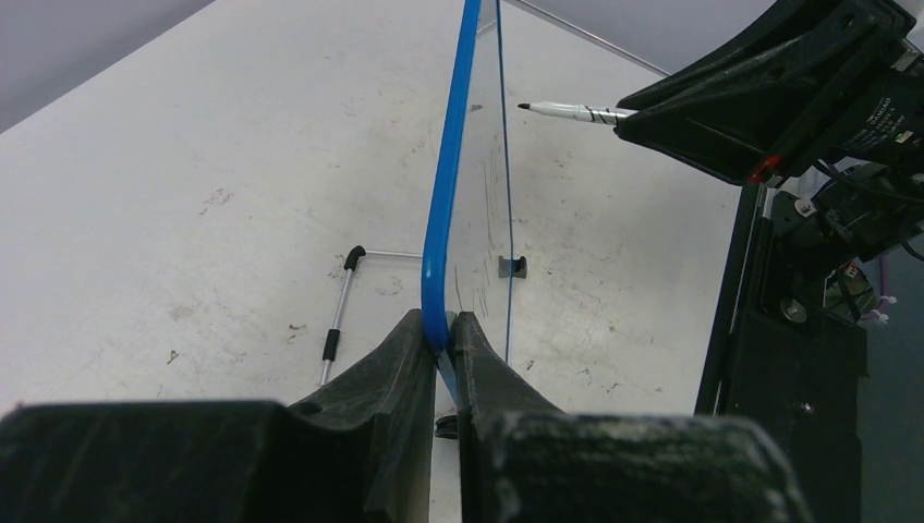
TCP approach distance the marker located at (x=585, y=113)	16.8 cm
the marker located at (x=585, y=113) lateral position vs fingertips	Right: 7.9 cm
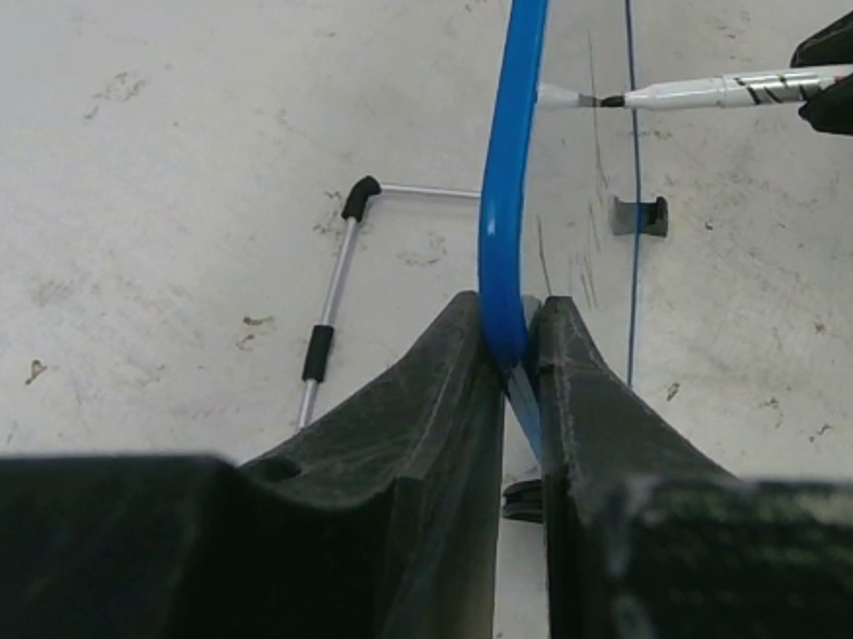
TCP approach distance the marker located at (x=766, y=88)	10.0 cm
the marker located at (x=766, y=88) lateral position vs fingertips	Right: 6.7 cm
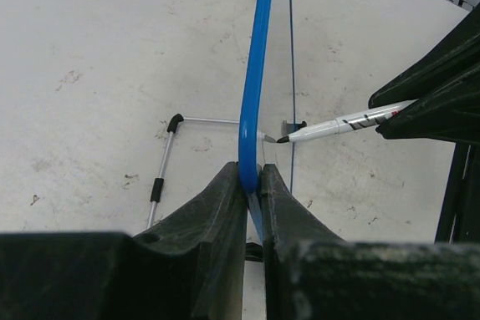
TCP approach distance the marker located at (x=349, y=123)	5.2 cm
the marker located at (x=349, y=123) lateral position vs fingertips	Right: 5.2 cm
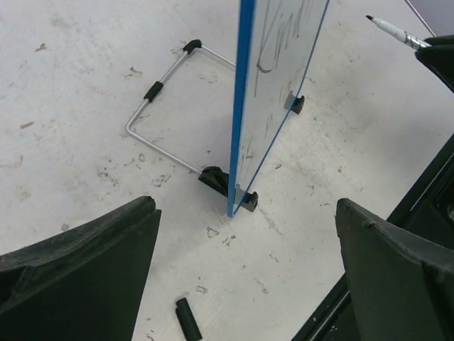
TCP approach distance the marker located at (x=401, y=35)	21.6 cm
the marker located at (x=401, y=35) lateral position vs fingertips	Right: 14.5 cm
